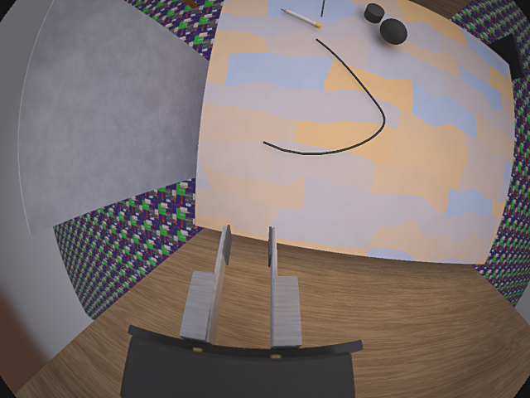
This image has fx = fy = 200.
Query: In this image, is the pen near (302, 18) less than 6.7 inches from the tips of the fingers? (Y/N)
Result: N
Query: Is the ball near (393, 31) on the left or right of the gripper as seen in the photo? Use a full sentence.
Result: Aligning the TCP with the ball near (393, 31) requires a shift to the right.
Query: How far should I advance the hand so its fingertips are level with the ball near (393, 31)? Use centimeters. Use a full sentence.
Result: The remaining forward travel before the fingers are even with the ball near (393, 31) is 27.0 centimeters.
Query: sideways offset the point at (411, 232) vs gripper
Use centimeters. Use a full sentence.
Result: The lateral move that lines the hand up with the point at (411, 232) is 32.2 centimeters right.
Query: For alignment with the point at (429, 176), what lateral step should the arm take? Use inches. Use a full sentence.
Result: The off-center distance of the point at (429, 176) from the gripper centerline is 13.5 inches right.
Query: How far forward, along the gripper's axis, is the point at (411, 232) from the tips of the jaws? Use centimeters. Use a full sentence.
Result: To be level with the point at (411, 232), the gripper must still advance 12.4 centimeters.
